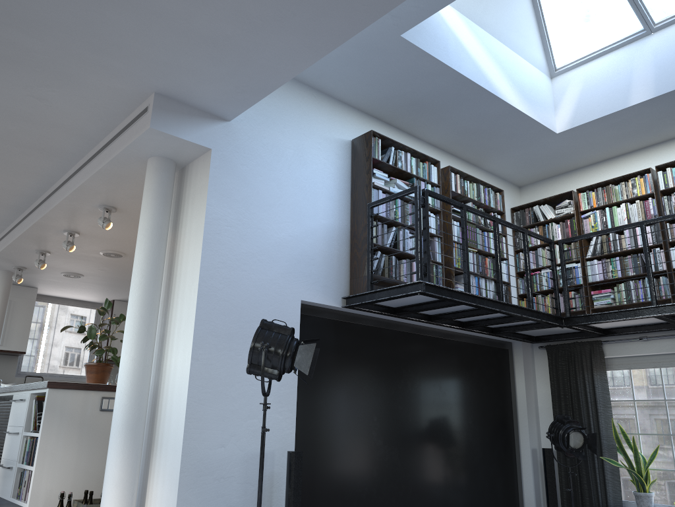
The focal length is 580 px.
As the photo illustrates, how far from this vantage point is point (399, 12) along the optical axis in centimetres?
464

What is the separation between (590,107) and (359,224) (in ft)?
9.43

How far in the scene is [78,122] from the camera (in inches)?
198

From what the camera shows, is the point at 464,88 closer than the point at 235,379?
No

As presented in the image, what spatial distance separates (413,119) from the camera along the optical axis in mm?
6239

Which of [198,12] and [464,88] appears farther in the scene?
[464,88]

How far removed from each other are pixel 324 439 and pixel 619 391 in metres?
3.58

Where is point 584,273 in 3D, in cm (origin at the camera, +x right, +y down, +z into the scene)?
(284, 50, 672)

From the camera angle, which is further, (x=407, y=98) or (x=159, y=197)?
(x=407, y=98)

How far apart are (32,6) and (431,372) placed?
474cm

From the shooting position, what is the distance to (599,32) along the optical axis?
613 centimetres

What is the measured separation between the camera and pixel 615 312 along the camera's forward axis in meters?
5.66

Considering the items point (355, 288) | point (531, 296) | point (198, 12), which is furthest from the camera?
point (531, 296)

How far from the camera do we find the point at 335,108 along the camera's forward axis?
19.2 ft

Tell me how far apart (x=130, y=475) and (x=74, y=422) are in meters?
1.30

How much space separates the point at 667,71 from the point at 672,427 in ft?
11.8

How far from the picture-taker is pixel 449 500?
5.82m

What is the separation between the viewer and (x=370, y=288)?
5104 millimetres

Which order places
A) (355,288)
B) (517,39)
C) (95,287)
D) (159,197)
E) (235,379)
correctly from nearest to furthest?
(235,379)
(159,197)
(355,288)
(517,39)
(95,287)

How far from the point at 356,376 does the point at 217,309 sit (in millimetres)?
1609

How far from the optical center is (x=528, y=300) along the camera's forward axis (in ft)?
18.8

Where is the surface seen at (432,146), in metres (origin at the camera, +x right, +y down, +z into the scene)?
(1.10, -0.97, 6.80)

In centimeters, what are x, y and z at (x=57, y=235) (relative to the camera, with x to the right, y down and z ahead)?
(-340, 6, 709)
